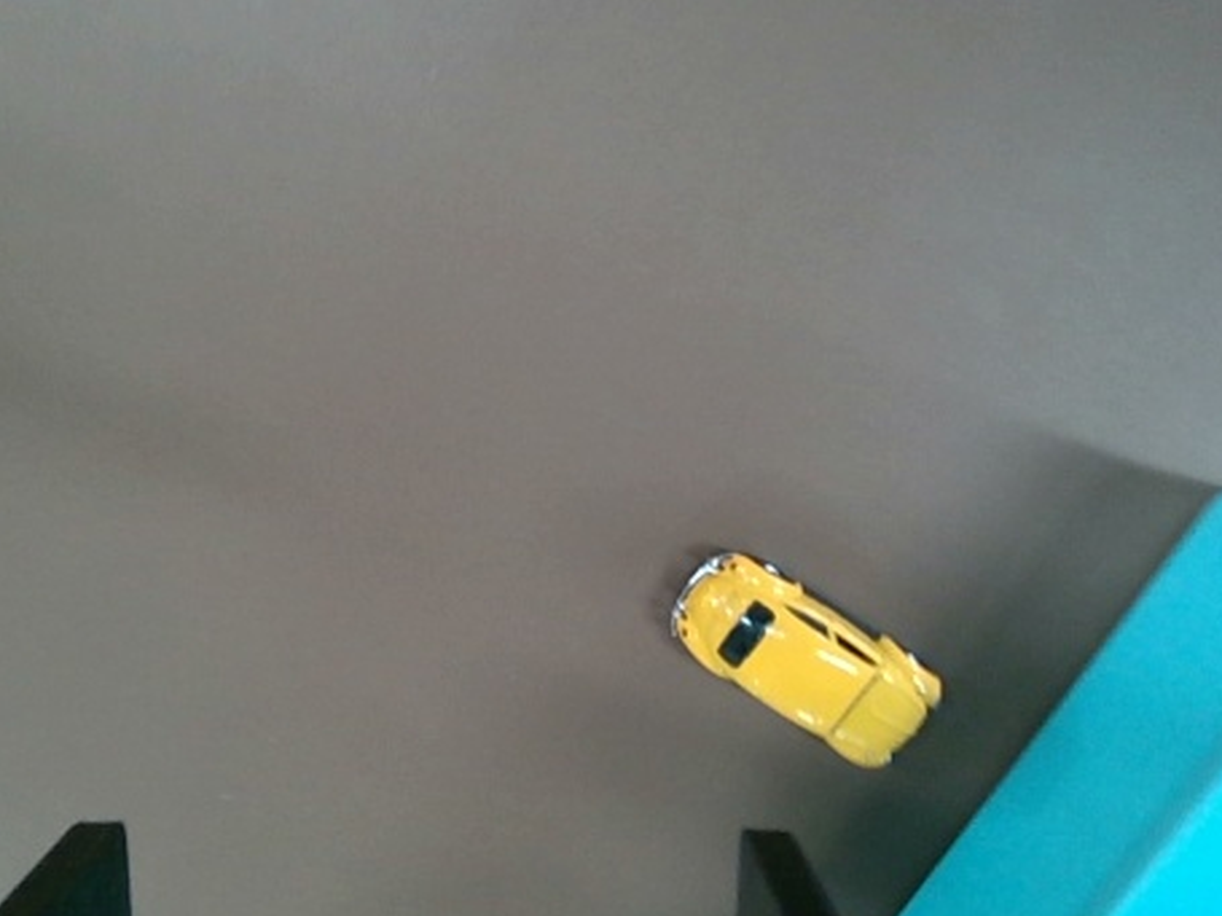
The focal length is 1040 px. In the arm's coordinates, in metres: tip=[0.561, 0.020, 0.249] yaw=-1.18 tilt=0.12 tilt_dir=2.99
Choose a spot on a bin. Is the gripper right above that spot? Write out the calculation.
Bin: at (1177, 793)
Where the gripper would land: (518, 486)
Offset right in the image ≈ 0.206 m
Offset up in the image ≈ -0.073 m
Image right, in the arm's axes = (cos(yaw), sin(yaw)) = (cos(-1.18), sin(-1.18)) = (0.381, -0.925)
Image up, in the arm's axes = (-sin(yaw), cos(yaw)) = (0.925, 0.381)
Move = offset right × image right + offset up × image up = 0.206 × (0.381, -0.925) + (-0.073) × (0.925, 0.381) = (0.011, -0.218) m
New position = tip + move = (0.561, 0.020) + (0.011, -0.218) = (0.572, -0.198) m
Length of the move = √(0.011² + (-0.218)²) = 0.218 m
Lined up (within 0.02 m)? 0.218 ≥ 0.02, so no
